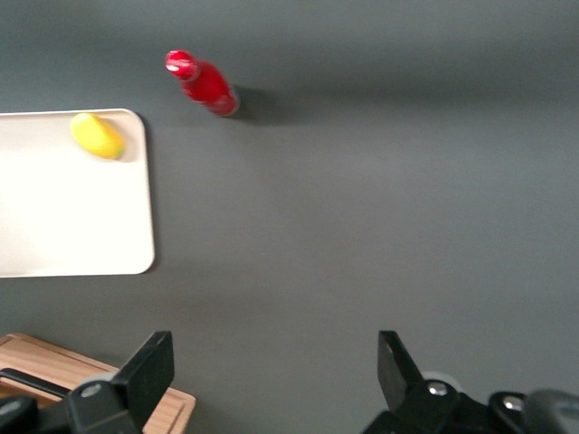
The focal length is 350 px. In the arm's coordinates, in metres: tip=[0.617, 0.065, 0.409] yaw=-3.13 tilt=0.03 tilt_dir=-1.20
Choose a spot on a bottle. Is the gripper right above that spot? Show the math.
Bottle: pixel (202, 80)
Going straight down, the gripper lands at: (291, 224)
Error right in the picture ≈ -0.100 m
Error up in the picture ≈ 0.190 m
Picture right, in the arm's axes = (cos(yaw), sin(yaw)) = (cos(-3.13), sin(-3.13)) = (-1.000, -0.012)
Picture up, in the arm's axes = (-sin(yaw), cos(yaw)) = (0.012, -1.000)
Move = error right × picture right + error up × picture up = -0.100 × (-1.000, -0.012) + 0.190 × (0.012, -1.000) = (0.102, -0.189) m
New position = tip + move = (0.617, 0.065) + (0.102, -0.189) = (0.719, -0.124) m
Length of the move = √(0.102² + (-0.189)²) = 0.215 m
Lined up (within 0.02 m)? 0.215 ≥ 0.02, so no
